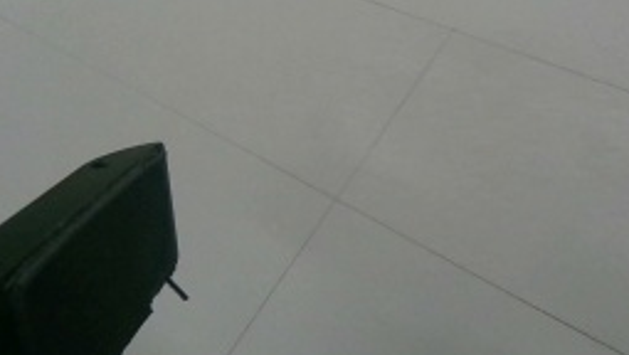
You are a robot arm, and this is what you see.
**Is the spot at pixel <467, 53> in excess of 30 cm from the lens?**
No.

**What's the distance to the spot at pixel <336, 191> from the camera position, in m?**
Around 0.209 m.

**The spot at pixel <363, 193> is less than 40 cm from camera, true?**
Yes.

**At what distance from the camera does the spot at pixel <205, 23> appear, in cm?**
I'd estimate 27.1 cm.

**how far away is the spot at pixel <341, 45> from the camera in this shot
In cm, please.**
Looks like 24.1 cm.

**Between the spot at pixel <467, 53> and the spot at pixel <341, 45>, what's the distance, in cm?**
Just about 5.7 cm.

